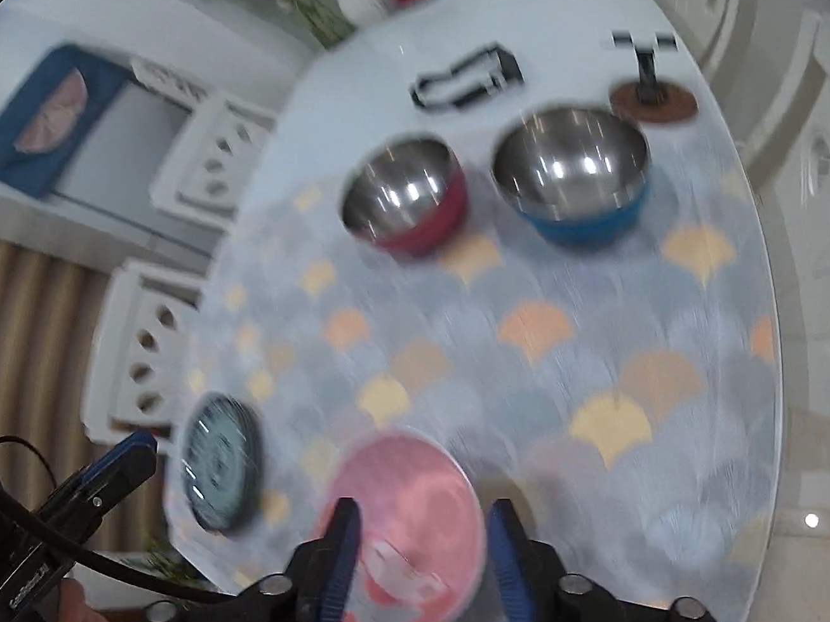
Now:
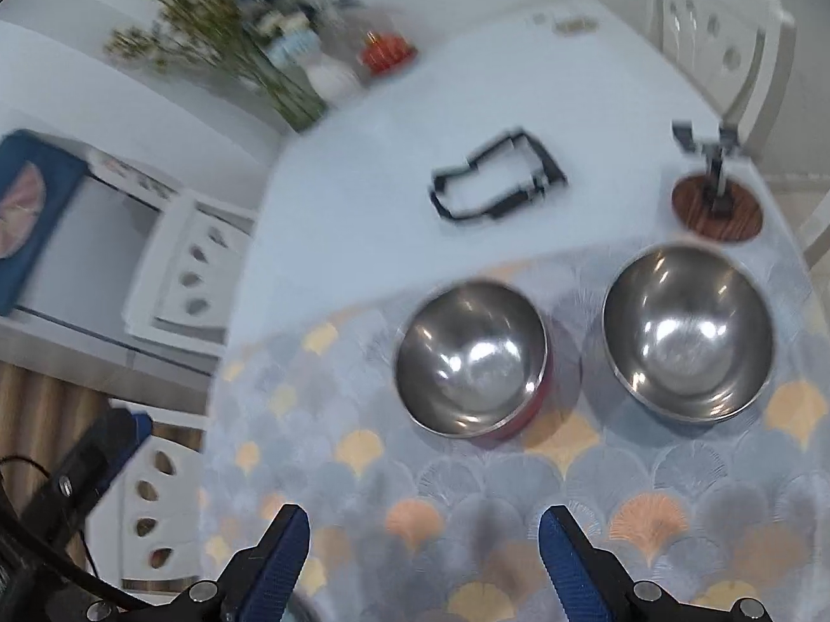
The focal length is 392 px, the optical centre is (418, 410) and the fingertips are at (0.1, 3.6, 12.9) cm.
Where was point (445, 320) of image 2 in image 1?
[387, 167]
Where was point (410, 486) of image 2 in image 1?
[347, 299]
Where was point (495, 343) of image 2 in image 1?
[423, 184]
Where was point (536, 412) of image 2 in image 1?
[449, 235]
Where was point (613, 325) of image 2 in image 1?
[504, 160]
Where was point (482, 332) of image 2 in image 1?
[416, 176]
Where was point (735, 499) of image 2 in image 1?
[624, 318]
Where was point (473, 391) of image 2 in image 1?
[400, 219]
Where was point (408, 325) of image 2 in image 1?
[359, 172]
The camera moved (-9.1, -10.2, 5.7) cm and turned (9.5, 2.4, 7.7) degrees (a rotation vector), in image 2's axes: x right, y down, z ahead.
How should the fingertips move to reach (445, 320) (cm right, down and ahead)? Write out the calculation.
In image 1: (387, 167)
Lens distortion: too large to triangulate
Depth by eye ~ 29.8 cm
Right of the camera ~ 2.1 cm
Down from the camera ~ -7.0 cm
From the fingertips = (right, down, depth) - fingertips = (2.1, -7.0, 29.8) - (0.1, 3.6, 12.9) = (2.0, -10.6, 16.9) cm
Is that point where the fingertips would close? no
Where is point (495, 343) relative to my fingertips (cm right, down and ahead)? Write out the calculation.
In image 1: (423, 184)
Lens distortion: large, but it mostly cancels out here
With the camera's turn undone = (423, 184) rotated by (-9.5, -2.4, -7.7) degrees = (383, 266)
Disparity in x = 383 - 495 = -112 px
Pixels from centre = 383 - 418 = -35 px
Depth = (focal length * move right - pixels from centre * move ahead) / disparity = (392 * (-9.1) - (-35) * 5.7) / (-112) = (-3567.2 - (-199.5)) / (-112) = -3367.7 / (-112) = 30.1 cm
Right of the camera ~ 6.0 cm
Down from the camera ~ -5.3 cm
From the fingertips = (right, down, depth) - fingertips = (6.0, -5.3, 30.1) - (0.1, 3.6, 12.9) = (5.9, -8.9, 17.2) cm
Is that point where the fingertips would close? no
